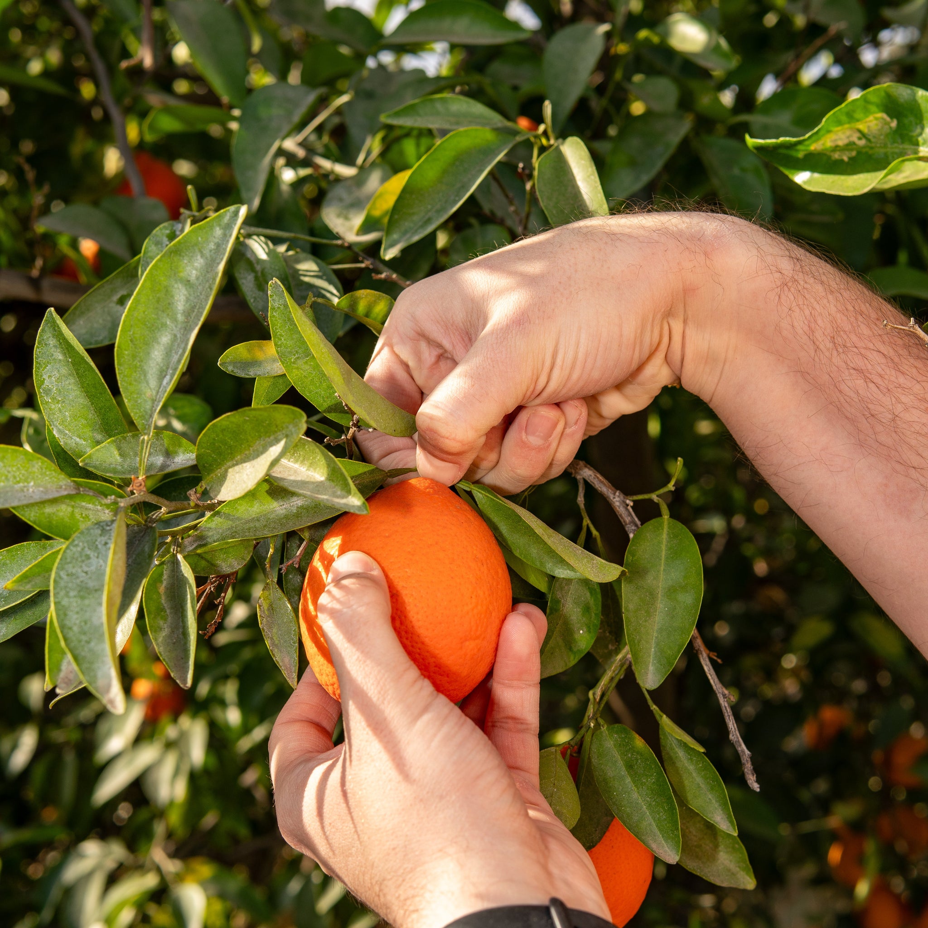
Q1. The brown twig @ (x=726, y=711) closer than the spot at (x=917, y=410)? True or false?
A1. true

Q2. For the log: distance between the ripe orange @ (x=420, y=583) and the brown twig @ (x=726, y=711)? Roughly is fine. Tell me briefly.
A2. About 5in, straight-line.

Q3. Depth estimate for the ripe orange @ (x=420, y=583), please. Roughly is fine. Tell me briefly.
A3. Looks like 16in.

Q4. Is the camera closer to the spot at (x=704, y=309) than to the spot at (x=685, y=31)? True or false?
A4. true

